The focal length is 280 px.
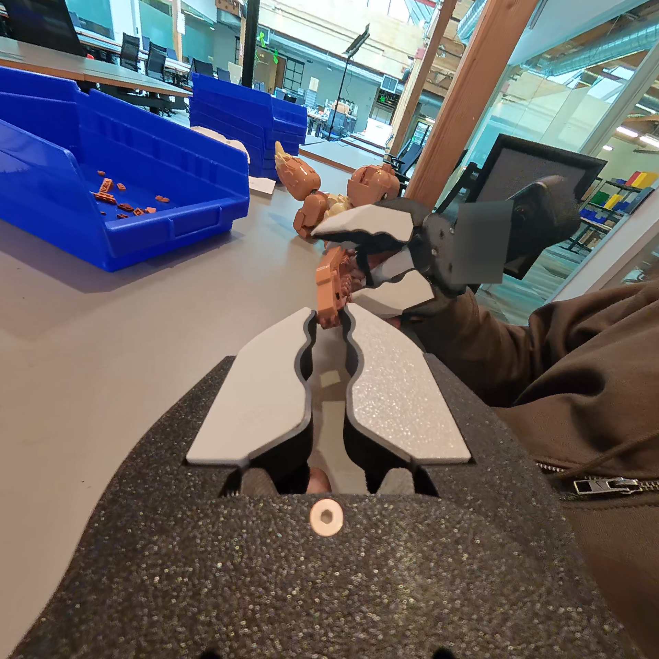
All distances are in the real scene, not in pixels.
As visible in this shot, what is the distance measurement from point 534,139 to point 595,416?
4.253 meters

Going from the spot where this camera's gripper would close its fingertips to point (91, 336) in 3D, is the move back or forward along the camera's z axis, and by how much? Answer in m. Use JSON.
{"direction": "forward", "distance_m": 0.059}

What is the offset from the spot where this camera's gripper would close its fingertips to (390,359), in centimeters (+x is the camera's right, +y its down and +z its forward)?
(2.1, 2.0, -5.2)

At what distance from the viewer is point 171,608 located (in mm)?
40

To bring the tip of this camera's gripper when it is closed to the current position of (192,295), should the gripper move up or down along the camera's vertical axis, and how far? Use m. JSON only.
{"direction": "up", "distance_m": 0.024}

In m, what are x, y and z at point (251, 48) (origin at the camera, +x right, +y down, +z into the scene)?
(-0.337, -1.214, 1.194)

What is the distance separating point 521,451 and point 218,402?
78 mm

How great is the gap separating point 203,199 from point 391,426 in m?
0.436

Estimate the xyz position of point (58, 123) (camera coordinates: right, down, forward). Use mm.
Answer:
(-374, -285, 382)

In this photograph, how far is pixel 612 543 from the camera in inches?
6.36

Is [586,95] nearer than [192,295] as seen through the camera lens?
No

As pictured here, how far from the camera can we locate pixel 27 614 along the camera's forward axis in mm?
104

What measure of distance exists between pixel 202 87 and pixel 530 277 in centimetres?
419.3

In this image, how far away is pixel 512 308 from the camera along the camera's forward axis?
2.783 meters

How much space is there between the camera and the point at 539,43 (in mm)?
3690

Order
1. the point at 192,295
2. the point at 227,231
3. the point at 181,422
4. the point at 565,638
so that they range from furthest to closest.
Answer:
1. the point at 227,231
2. the point at 192,295
3. the point at 181,422
4. the point at 565,638

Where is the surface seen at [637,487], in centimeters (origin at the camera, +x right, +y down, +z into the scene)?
(19.4, 9.9, 17.4)

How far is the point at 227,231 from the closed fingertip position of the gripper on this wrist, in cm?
32.1

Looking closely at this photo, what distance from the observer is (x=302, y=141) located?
3.111ft

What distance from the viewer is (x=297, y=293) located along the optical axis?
32.9cm

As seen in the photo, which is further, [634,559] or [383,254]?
[383,254]

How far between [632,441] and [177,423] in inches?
10.84

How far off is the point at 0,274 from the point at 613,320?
55.4cm

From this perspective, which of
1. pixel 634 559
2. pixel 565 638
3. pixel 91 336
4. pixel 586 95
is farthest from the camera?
pixel 586 95

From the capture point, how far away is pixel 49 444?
14.5 cm

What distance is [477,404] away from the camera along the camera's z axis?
7.6cm

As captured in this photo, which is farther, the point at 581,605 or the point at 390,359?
the point at 390,359
